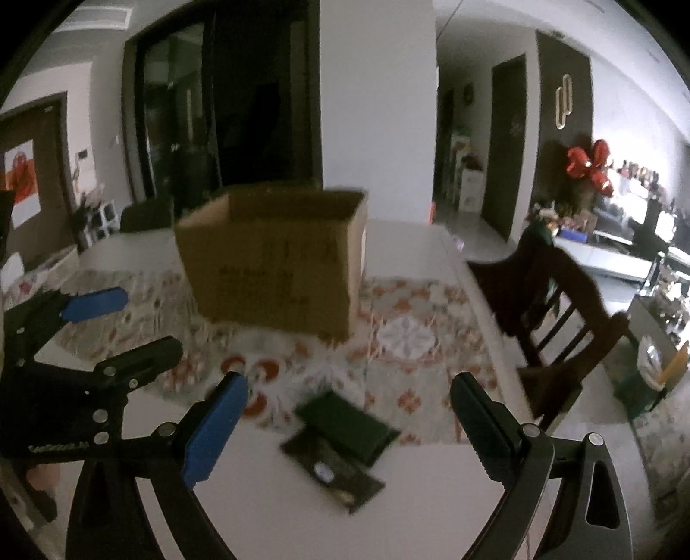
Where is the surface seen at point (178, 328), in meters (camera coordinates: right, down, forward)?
(-0.258, 0.049, 0.340)

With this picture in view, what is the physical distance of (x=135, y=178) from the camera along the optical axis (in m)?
1.377

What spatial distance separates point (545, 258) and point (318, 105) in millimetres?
1245

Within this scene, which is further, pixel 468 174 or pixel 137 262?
pixel 468 174

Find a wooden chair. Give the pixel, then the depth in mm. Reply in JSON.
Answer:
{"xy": [556, 302], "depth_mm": 419}

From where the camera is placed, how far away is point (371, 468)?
7.59 inches

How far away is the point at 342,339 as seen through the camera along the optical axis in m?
0.326

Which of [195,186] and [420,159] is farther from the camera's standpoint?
[195,186]

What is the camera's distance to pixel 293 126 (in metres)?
1.285

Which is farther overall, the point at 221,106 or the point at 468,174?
the point at 468,174

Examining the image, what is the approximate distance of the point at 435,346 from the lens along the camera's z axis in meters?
0.311

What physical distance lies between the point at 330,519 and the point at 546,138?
105.08 inches

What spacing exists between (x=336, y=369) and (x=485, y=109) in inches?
149.17

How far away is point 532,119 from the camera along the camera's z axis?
1.535 m

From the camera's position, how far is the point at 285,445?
0.683 ft

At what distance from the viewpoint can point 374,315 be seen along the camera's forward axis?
1.194 feet

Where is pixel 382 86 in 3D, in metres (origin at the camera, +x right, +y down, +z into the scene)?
(0.166, -1.048, 1.012)

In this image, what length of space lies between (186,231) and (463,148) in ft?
12.790

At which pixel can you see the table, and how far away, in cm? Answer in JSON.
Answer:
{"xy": [432, 495], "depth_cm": 16.7}
